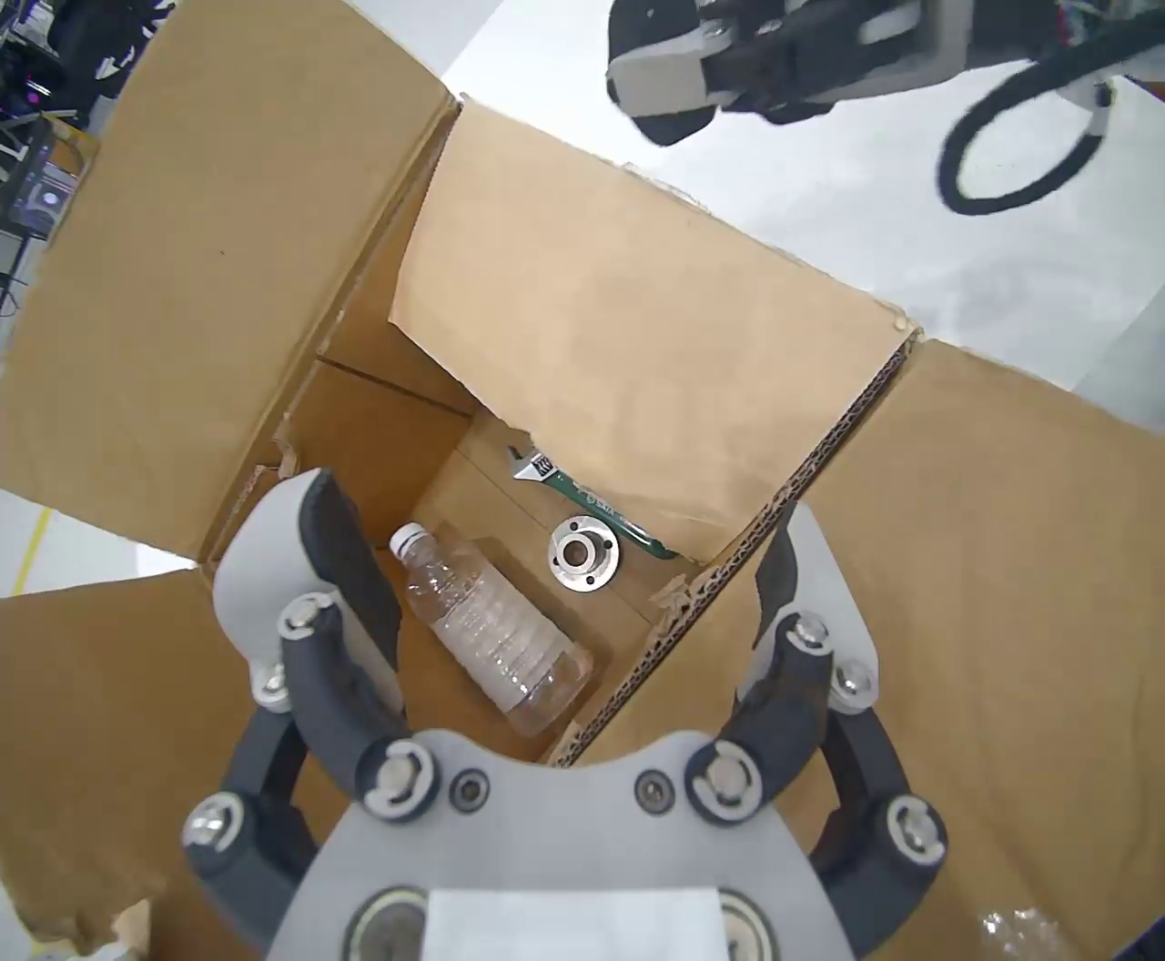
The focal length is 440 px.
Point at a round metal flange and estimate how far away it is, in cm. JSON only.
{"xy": [584, 549], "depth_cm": 33.2}
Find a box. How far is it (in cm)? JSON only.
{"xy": [204, 345], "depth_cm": 22.3}
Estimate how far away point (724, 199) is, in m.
0.320
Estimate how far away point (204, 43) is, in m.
0.181
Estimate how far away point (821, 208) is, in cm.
29.6
